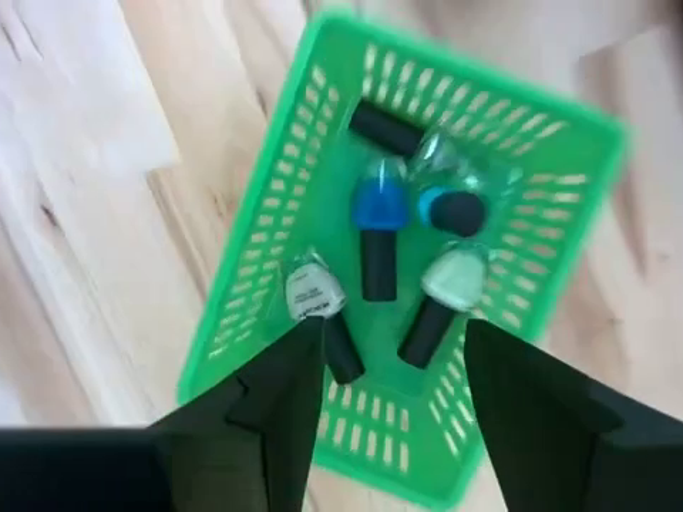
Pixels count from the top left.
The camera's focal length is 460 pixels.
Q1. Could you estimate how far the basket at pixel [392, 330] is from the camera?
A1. 218 millimeters

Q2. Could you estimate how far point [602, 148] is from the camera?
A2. 154 millimeters

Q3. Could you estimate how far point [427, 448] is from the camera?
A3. 190 millimeters

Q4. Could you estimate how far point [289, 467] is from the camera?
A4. 74 millimeters

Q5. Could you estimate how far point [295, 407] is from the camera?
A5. 75 millimeters

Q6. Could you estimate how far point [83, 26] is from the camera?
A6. 214 millimeters

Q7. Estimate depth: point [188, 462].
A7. 40 millimeters

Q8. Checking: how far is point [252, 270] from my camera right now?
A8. 186 millimeters

